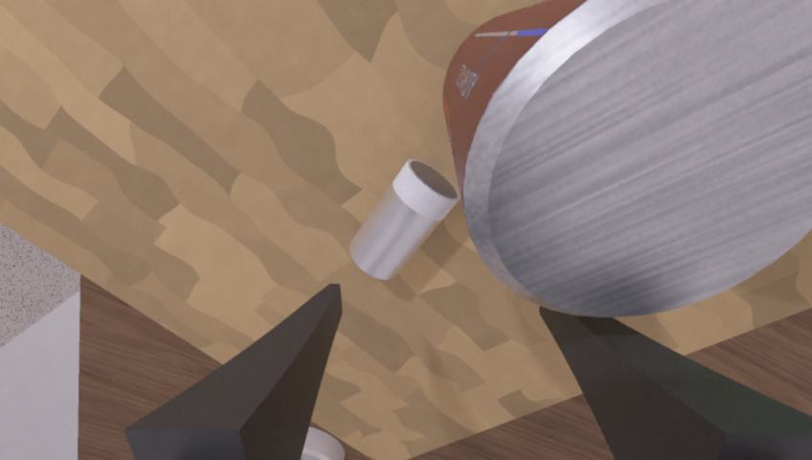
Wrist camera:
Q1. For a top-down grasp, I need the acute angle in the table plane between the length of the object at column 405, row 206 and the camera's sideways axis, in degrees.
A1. 56°

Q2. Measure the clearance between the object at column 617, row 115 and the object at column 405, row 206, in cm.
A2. 2.0 cm

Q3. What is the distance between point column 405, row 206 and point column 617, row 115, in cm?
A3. 11.6 cm

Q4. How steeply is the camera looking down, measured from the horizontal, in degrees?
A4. 60°

